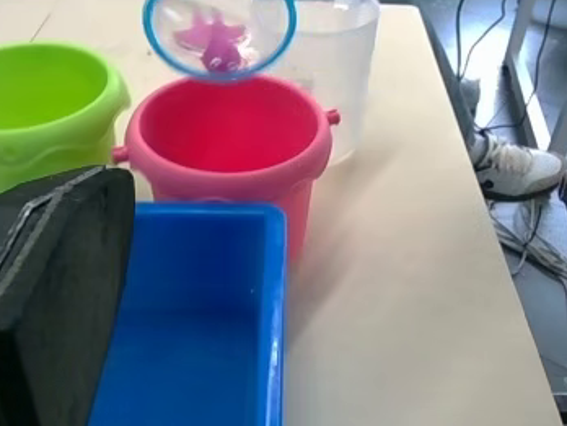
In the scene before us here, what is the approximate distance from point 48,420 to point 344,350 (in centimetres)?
29.7

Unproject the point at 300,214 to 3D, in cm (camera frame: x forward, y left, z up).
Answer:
(37.3, -1.0, -0.1)

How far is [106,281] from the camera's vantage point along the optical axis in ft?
0.281

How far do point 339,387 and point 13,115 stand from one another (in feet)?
0.897

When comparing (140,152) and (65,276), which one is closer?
(65,276)

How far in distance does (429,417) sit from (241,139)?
201 mm

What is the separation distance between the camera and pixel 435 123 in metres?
0.540

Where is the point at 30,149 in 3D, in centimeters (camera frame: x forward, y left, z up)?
(35.0, 13.5, 3.4)

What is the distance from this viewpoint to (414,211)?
45.0 centimetres

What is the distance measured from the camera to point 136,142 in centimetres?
35.2

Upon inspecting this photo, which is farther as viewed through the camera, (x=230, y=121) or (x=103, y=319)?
(x=230, y=121)

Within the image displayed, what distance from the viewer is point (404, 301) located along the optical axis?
1.261 feet

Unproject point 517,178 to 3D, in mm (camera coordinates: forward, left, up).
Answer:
(1198, -445, 65)

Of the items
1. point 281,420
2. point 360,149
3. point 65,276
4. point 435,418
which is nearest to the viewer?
point 65,276

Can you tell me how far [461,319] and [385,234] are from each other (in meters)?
0.082

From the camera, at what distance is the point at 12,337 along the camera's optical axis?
2.38 inches

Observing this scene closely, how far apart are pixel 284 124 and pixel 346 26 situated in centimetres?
10.6

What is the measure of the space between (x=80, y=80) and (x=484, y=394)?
31.1 centimetres

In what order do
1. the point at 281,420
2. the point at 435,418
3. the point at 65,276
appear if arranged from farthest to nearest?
the point at 435,418 > the point at 281,420 > the point at 65,276

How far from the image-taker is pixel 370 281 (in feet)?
1.300

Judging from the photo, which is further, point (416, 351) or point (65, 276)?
point (416, 351)

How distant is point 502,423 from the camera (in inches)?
12.65

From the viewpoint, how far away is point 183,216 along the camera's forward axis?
1.029ft
